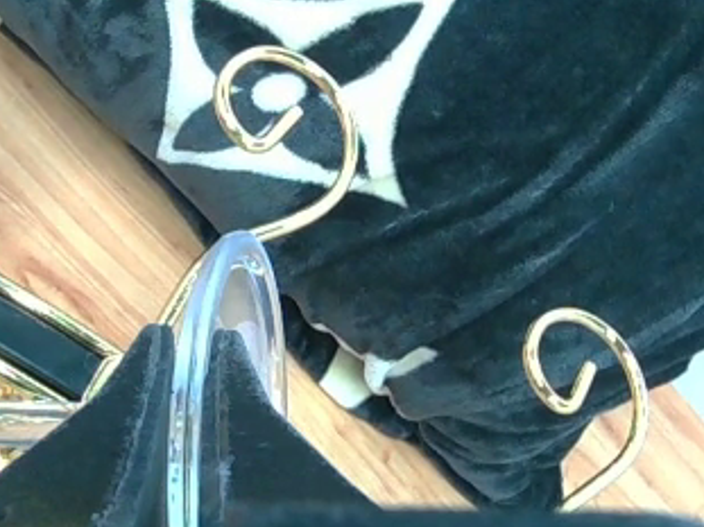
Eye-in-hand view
Say whether pixel (544, 188) sits closer to the lens than pixel (419, 383) does. (yes/no)
yes
For this image, determine the depth of pixel (469, 270). (Unit: mm) Answer in a sentence.
The camera is 403 mm from pixel (469, 270).
What's nearer the camera in this picture, pixel (166, 491) or pixel (460, 148)? Tell me briefly.
Pixel (166, 491), by the look of it.
what depth is pixel (139, 301) at
(Unit: mm) Answer in a sentence.
I'd estimate 496 mm.
Estimate the distance that separates pixel (419, 383) and pixel (139, 301). (Unit: mm) Answer in a sentence.
That's roughly 163 mm.
Give me the direct distance from pixel (460, 148) to pixel (544, 188). (Unit: mm) Tell me briefly.
Around 39 mm, point to point.
how far away is pixel (428, 310) from the camera in this shot
(Unit: mm) Tell me briefly.
428 mm, roughly.
